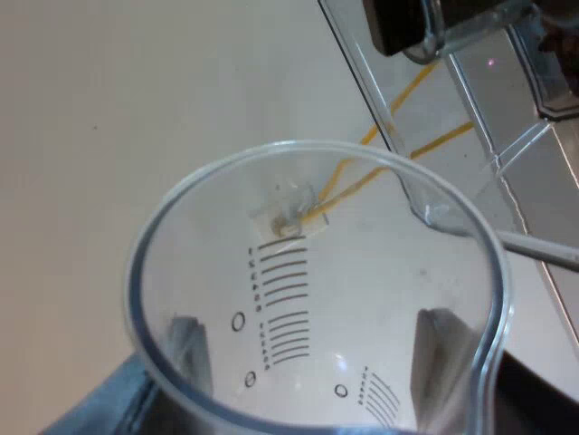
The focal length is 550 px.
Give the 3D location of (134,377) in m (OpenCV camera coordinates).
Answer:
(-0.026, 0.023, 0.088)

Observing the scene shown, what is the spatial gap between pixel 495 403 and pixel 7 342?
0.362m

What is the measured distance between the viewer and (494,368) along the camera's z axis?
88 mm

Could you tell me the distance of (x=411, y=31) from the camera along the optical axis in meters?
0.124

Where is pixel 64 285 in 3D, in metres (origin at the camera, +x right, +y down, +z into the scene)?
(-0.157, 0.037, 0.373)

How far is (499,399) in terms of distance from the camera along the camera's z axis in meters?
0.080

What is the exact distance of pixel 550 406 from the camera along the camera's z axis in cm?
7.7

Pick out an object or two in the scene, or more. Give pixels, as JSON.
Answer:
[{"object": "bean hopper", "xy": [507, 136]}]

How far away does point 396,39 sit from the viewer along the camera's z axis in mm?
124

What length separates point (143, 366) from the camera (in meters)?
0.092

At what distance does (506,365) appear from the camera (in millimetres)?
89

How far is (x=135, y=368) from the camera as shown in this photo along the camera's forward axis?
0.092m
